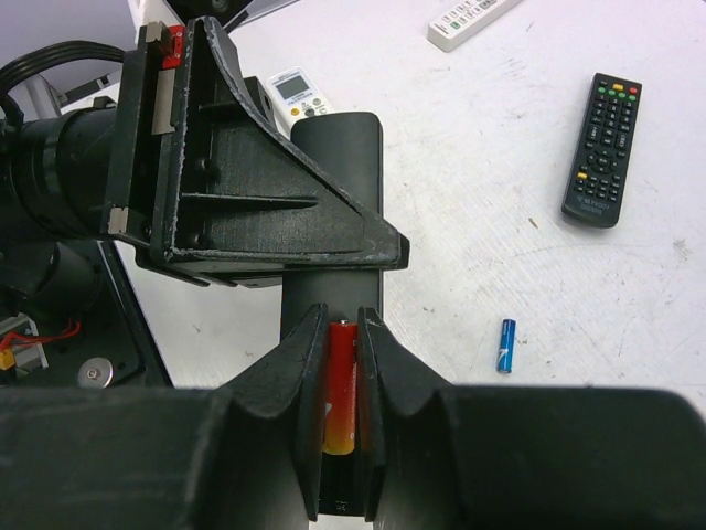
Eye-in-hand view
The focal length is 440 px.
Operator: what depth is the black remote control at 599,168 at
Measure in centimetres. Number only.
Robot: 39
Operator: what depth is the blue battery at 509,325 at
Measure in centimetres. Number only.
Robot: 36
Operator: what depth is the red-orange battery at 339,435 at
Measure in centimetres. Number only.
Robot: 14
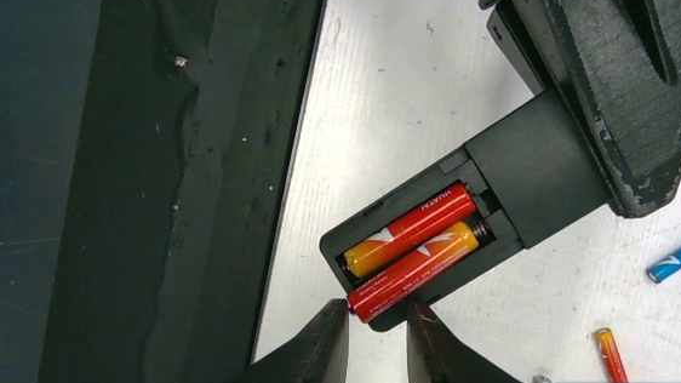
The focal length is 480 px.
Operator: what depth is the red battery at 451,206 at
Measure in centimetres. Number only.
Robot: 14
